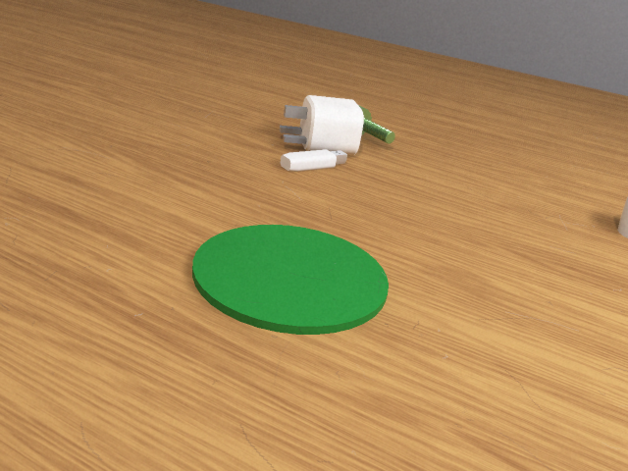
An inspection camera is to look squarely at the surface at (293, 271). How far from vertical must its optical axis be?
0°.

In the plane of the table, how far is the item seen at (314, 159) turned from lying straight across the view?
35°.

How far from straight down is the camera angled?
64°.

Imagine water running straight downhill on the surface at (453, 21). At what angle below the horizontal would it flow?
90°.

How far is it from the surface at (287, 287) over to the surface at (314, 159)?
160 mm.

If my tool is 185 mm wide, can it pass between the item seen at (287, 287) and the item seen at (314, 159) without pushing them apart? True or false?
False.

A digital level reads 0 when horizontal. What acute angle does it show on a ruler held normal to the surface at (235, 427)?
90°.

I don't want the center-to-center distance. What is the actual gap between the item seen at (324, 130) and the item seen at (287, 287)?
126 mm.

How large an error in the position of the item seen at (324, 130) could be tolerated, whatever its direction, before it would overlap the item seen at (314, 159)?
6 mm.

